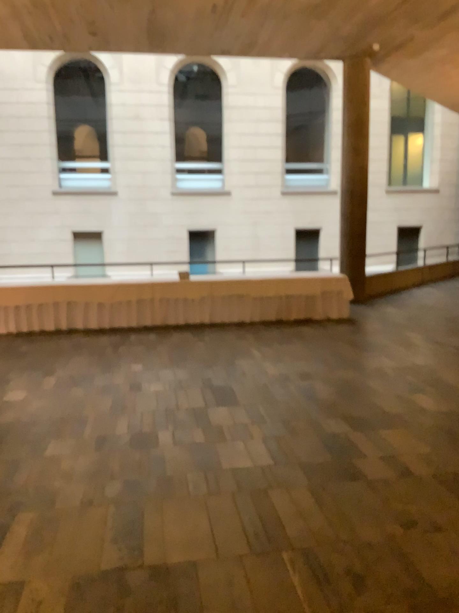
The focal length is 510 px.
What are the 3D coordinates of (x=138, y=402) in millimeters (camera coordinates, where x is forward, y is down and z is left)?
(4637, 922, 809)

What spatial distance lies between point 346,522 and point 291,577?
519 mm

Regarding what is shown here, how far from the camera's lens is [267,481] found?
3150 mm

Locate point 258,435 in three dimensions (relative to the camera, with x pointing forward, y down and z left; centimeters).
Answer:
(384, 101, -22)

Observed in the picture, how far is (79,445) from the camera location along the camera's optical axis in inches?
147

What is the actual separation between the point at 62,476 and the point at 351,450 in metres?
1.92

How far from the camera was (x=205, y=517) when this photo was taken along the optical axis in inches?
109

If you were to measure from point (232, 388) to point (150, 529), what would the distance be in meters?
2.35

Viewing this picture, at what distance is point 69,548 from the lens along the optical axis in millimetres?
2547

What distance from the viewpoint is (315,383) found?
499cm

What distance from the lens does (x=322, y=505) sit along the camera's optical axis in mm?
2869

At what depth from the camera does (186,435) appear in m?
3.88

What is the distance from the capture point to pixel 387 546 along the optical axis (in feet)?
8.23

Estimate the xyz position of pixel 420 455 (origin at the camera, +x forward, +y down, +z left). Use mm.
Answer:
(3443, 1036, -1285)

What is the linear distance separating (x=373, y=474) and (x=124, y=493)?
60.0 inches

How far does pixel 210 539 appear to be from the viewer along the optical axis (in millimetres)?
2594
